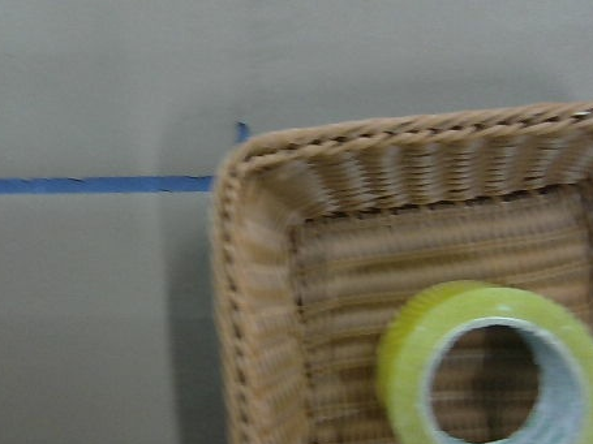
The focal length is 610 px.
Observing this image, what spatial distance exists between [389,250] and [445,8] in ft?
0.493

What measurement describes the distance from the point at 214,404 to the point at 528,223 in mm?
214

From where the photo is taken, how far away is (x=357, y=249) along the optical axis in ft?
1.176

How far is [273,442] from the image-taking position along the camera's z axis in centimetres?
31.1

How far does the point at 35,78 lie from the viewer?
37.1cm

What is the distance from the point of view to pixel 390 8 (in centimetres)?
37.6

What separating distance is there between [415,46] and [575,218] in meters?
0.138

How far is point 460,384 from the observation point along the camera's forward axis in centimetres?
35.9

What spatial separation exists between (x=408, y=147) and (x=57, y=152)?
0.211 m

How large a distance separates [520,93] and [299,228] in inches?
6.11

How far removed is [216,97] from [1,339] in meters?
0.200

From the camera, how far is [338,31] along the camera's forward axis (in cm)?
37.4

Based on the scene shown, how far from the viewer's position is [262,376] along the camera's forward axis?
31.0 centimetres

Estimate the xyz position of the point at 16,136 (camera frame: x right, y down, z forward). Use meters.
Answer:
(-0.174, -0.054, 0.369)

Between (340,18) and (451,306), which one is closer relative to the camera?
(451,306)

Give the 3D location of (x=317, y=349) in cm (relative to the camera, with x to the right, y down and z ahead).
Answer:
(1.2, 7.5, 35.3)

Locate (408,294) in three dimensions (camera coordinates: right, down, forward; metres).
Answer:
(0.065, 0.043, 0.359)

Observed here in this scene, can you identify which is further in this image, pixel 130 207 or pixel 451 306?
pixel 130 207

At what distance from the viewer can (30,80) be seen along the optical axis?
1.216 feet

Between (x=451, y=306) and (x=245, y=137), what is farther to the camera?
(x=245, y=137)

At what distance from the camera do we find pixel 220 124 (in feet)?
1.213
